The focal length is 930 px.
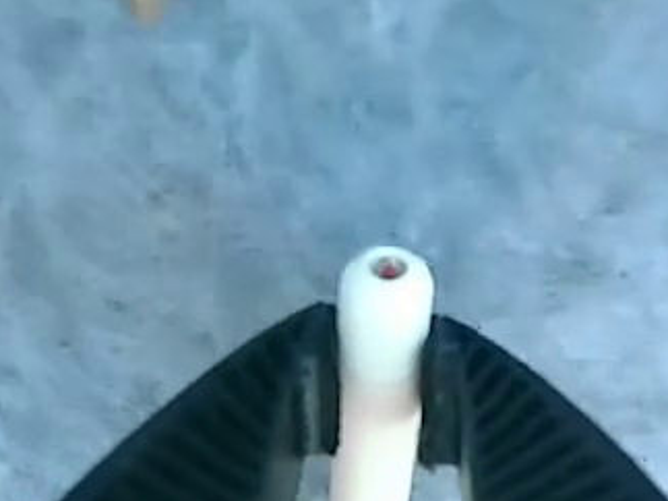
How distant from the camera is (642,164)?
11.5cm

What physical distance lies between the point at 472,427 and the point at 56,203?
0.227 ft

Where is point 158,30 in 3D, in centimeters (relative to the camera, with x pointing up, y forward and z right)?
(2.7, 11.6, -2.2)

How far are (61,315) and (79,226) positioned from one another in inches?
0.80

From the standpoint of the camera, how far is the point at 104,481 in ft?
0.32

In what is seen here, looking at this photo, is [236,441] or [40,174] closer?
[236,441]

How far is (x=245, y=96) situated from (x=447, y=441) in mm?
51

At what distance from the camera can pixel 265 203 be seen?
0.13 m

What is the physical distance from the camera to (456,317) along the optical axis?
139 millimetres

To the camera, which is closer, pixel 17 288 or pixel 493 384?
pixel 493 384

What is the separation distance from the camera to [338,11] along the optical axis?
0.11 meters

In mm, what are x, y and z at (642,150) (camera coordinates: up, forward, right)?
(12, 113, 39)

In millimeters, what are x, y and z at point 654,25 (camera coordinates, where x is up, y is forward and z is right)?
(25, 101, 36)

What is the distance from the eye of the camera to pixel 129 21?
116 mm

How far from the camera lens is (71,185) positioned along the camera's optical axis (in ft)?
0.45

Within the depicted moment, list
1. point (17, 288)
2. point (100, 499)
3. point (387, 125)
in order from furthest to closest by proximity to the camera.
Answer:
point (17, 288) → point (387, 125) → point (100, 499)

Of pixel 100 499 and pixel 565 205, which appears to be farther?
pixel 565 205

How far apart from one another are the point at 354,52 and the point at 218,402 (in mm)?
44

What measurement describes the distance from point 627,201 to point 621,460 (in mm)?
36

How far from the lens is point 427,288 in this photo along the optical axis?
120 millimetres

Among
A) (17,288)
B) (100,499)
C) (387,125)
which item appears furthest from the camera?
(17,288)

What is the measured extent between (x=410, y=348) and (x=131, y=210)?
46 mm

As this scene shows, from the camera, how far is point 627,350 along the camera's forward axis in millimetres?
137
